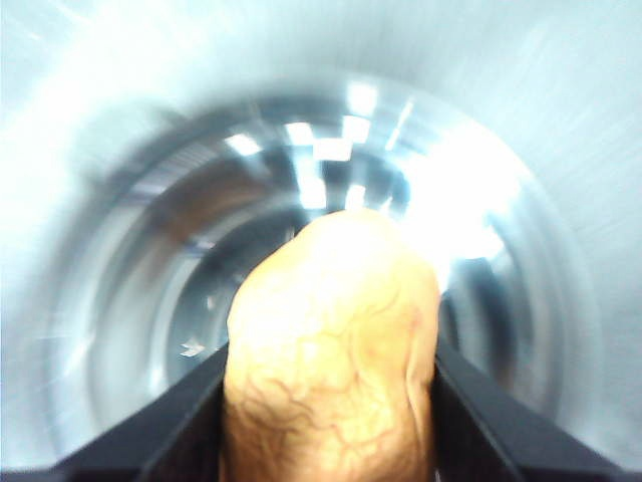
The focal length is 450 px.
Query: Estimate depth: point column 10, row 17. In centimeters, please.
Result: It's 44.9 centimeters away.
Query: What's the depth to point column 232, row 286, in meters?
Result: Close to 0.305 meters.
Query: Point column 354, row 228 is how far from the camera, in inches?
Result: 3.9 inches or so.
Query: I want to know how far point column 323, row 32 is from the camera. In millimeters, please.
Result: Roughly 429 millimeters from the viewpoint.
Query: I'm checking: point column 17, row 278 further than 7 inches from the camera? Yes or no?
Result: Yes
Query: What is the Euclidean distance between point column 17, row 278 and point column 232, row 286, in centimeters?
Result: I get 18.4 centimeters.
